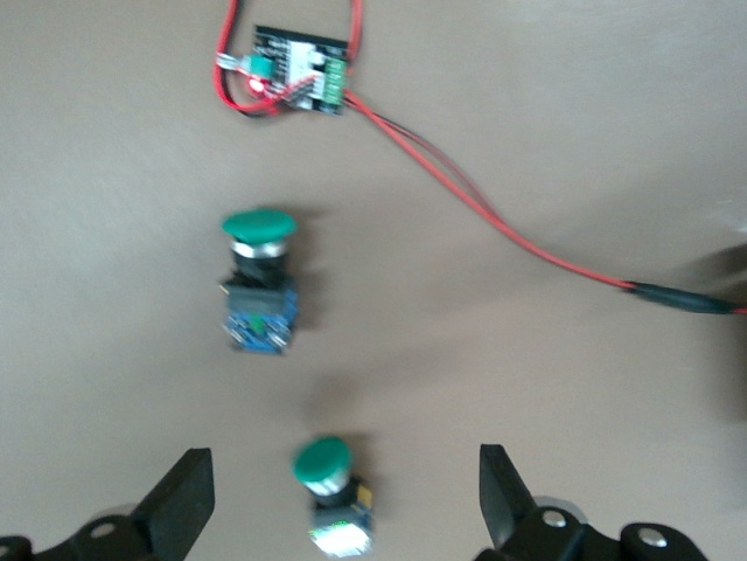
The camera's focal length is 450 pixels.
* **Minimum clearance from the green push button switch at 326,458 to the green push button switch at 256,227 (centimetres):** 14
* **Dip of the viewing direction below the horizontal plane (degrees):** 70
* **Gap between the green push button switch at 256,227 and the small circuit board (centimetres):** 6
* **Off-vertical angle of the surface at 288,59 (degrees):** 87
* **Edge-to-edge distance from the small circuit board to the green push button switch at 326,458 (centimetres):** 21
